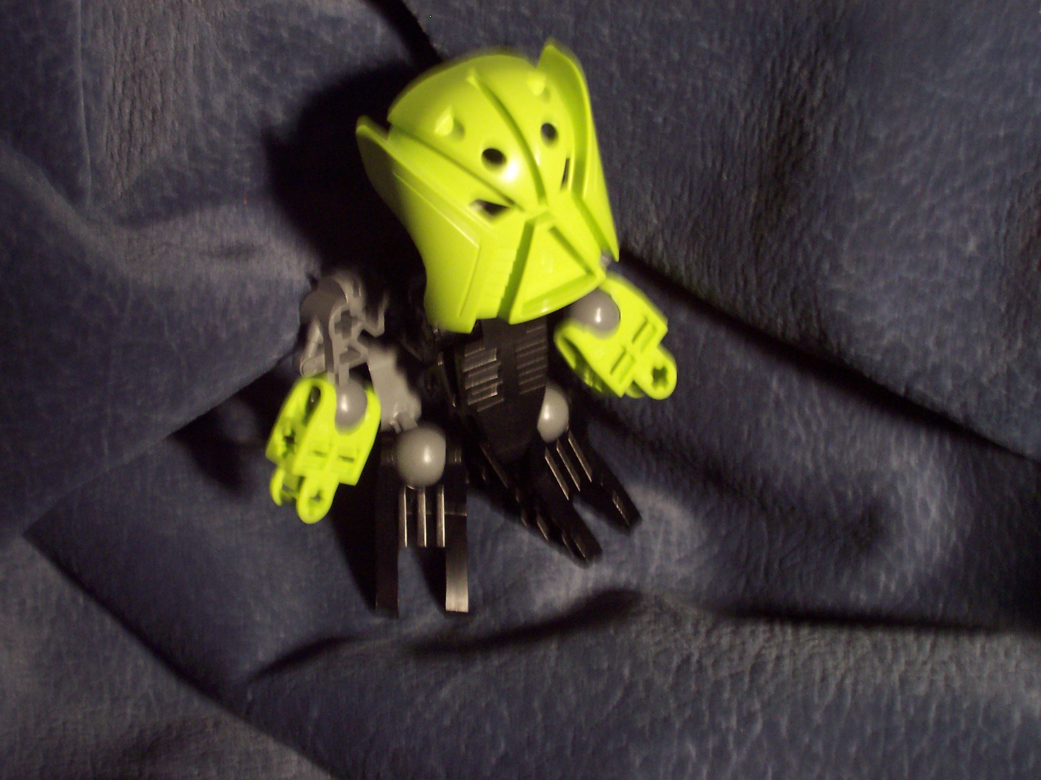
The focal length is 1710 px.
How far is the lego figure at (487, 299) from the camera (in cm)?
29.9
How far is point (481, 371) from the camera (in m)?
0.269
